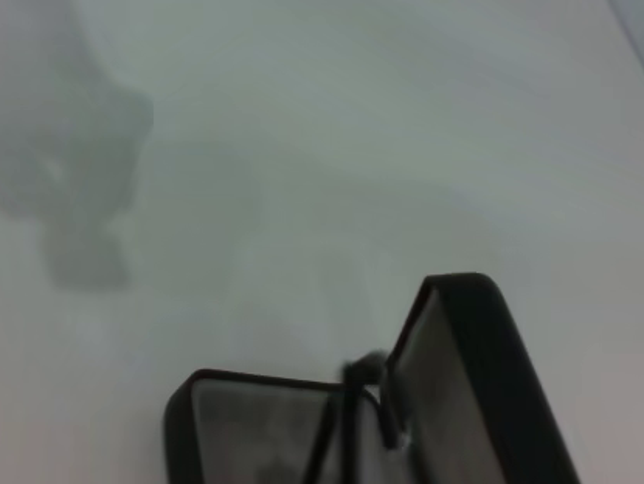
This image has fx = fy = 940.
What's the depth of the case at 222,478 in this frame? Answer in centimeters. Round it. Just the number.
Answer: 24
Of the point at 65,326 and the point at 550,213, which lies nearer to the camera?
Answer: point at 65,326
Depth to the point at 605,369, please. Answer in centimeters. Round it. Just the number.
Answer: 39
